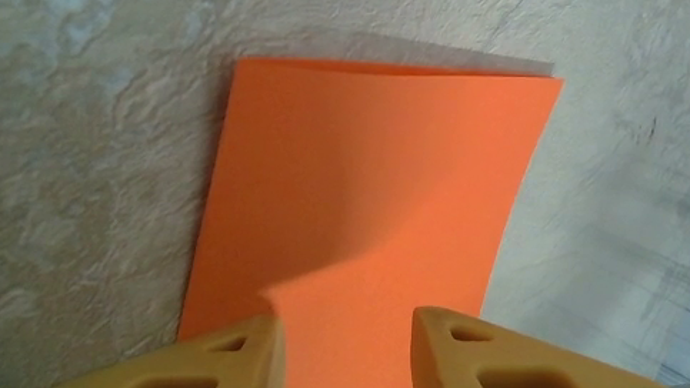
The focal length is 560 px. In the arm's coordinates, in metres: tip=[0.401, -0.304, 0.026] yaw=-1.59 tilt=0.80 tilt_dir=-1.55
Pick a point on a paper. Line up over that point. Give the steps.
Paper: pixel (372, 206)
Where the gripper would land: (316, 315)
Gap right in the picture ≈ 0.013 m
Gap up in the picture ≈ 0.017 m
Picture right, in the arm's axes = (cos(yaw), sin(yaw)) = (cos(-1.59), sin(-1.59)) = (-0.019, -1.000)
Picture up, in the arm's axes = (-sin(yaw), cos(yaw)) = (1.000, -0.019)
Move = gap right × picture right + gap up × picture up = 0.013 × (-0.019, -1.000) + 0.017 × (1.000, -0.019) = (0.017, -0.013) m
Target = tip + move = (0.401, -0.304) + (0.017, -0.013) = (0.418, -0.317) m
Distance to move = √(0.017² + (-0.013)²) = 0.021 m
Already lined up (within 0.02 m)? 0.021 ≥ 0.02, so no
